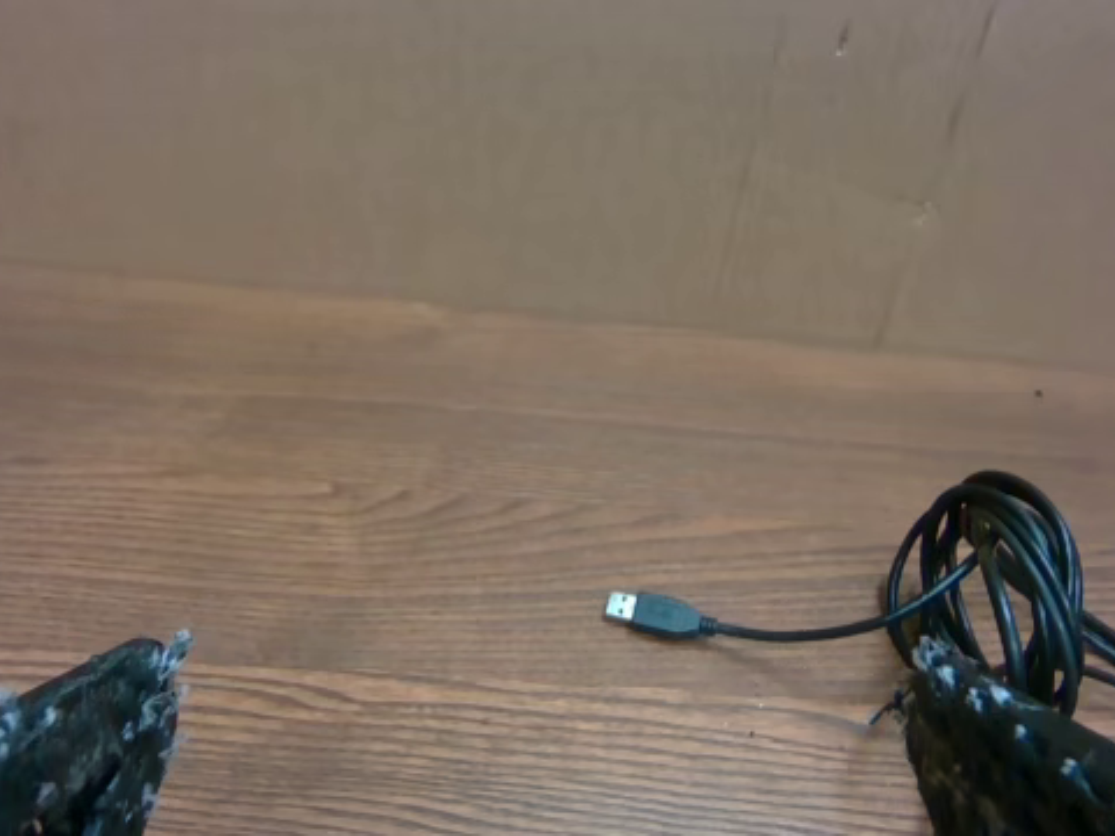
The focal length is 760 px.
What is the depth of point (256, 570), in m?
0.339
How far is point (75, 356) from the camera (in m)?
0.484
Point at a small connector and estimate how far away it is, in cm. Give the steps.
Location: (660, 616)
Opposite edges: (607, 602), (713, 629)
Size in the image = sqrt((713 - 607)^2 + (629 - 602)^2) = 109 px
Physical size: about 4.7 cm
Distance from the camera = focal length * physical size / size in the image = 760 * 4.7 / 109 = 32.8 cm
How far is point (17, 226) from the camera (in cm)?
58.2
